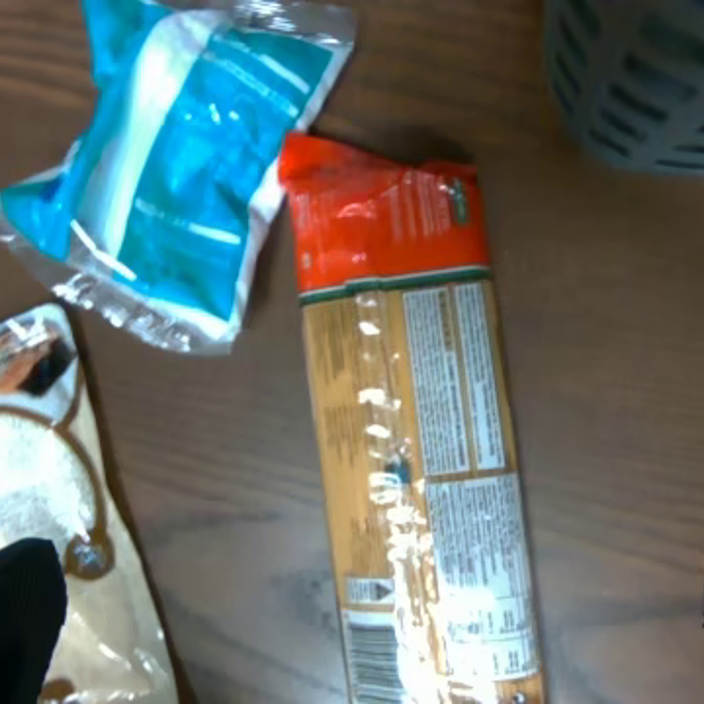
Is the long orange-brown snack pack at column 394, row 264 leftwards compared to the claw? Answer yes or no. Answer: no
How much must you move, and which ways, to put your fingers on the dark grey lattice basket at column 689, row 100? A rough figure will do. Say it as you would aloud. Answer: right eighty-six millimetres, up fifty-nine millimetres, forward one hundred four millimetres
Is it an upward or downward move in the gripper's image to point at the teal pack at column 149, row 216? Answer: up
